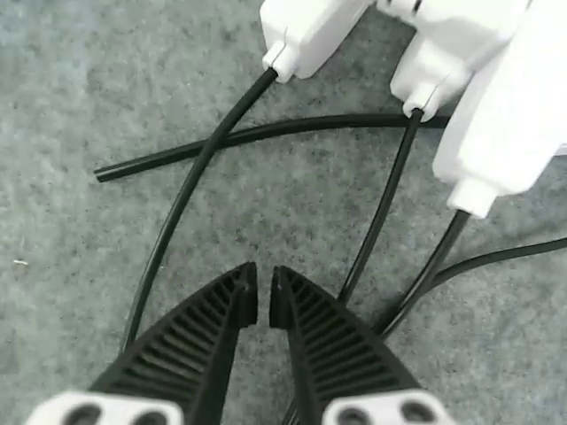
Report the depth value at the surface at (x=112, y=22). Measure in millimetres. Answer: 137 millimetres
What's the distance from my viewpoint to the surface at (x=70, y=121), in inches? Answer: 5.3 inches
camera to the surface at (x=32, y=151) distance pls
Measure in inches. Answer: 5.2 inches
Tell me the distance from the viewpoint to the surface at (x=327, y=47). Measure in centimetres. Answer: 12.9 centimetres
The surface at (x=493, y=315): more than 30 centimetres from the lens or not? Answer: No
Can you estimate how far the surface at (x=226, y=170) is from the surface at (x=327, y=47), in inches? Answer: 2.0 inches
